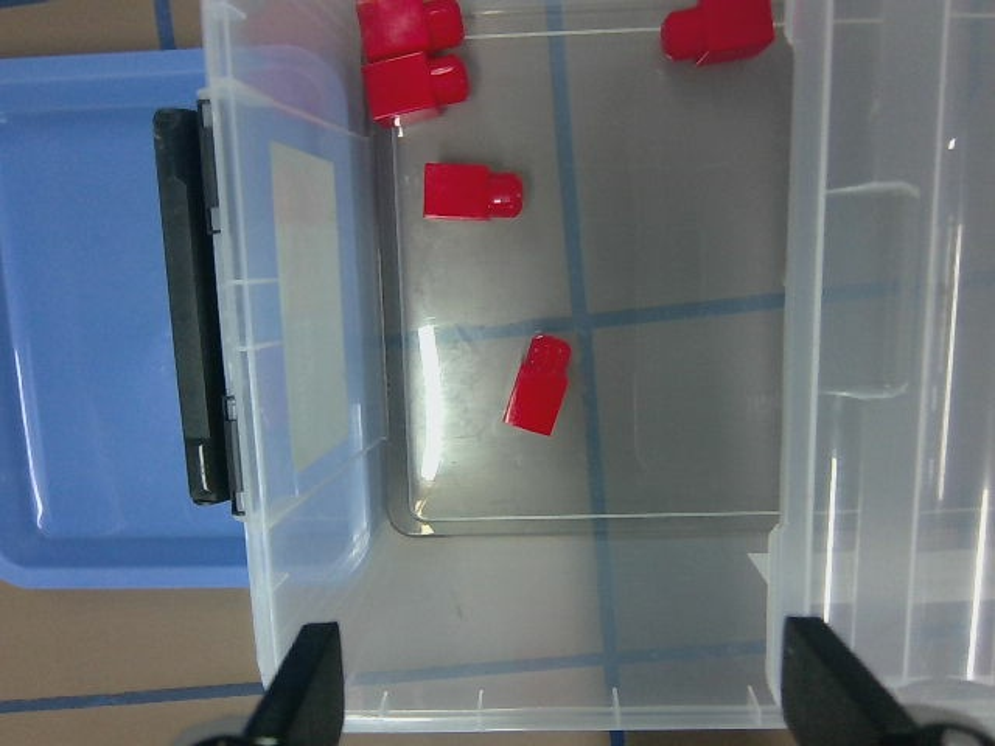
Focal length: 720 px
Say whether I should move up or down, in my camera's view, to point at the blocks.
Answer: up
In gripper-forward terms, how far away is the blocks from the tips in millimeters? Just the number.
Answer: 283
